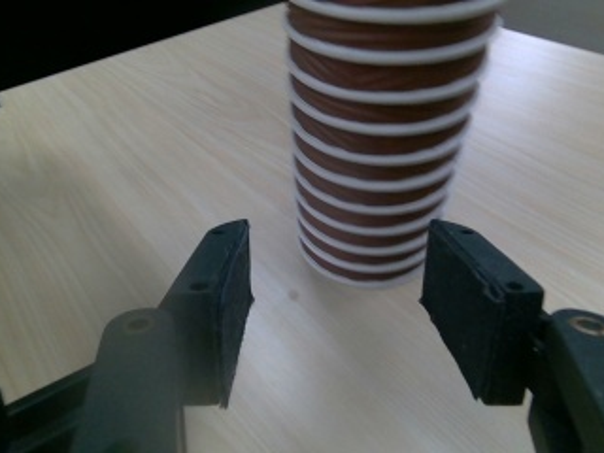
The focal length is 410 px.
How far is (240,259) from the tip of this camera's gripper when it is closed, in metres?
0.03

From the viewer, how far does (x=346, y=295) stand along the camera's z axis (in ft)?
0.76

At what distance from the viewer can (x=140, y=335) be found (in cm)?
6.5

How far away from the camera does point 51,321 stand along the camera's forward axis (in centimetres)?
22.6

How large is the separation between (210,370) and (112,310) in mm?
179

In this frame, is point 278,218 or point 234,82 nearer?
point 278,218

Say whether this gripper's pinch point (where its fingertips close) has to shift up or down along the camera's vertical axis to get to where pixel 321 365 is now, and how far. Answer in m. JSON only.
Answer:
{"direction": "down", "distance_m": 0.062}

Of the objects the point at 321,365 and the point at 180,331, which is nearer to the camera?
the point at 180,331

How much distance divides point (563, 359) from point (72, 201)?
12.51 inches

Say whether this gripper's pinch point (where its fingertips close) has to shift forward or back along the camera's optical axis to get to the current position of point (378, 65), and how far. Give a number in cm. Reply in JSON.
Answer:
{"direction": "forward", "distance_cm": 3.3}

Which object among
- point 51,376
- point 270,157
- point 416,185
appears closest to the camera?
point 416,185

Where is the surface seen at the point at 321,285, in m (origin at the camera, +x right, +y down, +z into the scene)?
(0.011, 0.034, 0.236)

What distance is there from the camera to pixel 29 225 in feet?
0.93

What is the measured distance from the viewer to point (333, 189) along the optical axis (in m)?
0.19

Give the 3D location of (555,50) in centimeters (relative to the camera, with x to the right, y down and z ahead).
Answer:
(28.2, -19.6, 45.0)

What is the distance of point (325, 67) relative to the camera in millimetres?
154

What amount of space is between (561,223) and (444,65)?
0.571 feet

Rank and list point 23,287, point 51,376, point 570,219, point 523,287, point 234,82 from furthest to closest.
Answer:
point 234,82
point 570,219
point 23,287
point 51,376
point 523,287

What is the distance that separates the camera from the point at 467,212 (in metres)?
0.27

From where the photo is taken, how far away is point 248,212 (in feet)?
0.93

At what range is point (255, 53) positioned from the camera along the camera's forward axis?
1.546ft

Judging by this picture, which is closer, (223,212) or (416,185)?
(416,185)

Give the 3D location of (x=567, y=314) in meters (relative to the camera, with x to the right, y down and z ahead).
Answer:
(0.045, 0.015, 0.069)

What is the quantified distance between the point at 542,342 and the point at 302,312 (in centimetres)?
16.0

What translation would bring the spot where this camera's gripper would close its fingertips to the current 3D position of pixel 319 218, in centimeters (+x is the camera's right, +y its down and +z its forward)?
(0.0, -1.1, 10.0)

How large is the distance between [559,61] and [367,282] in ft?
1.22

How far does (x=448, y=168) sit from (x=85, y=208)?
246mm
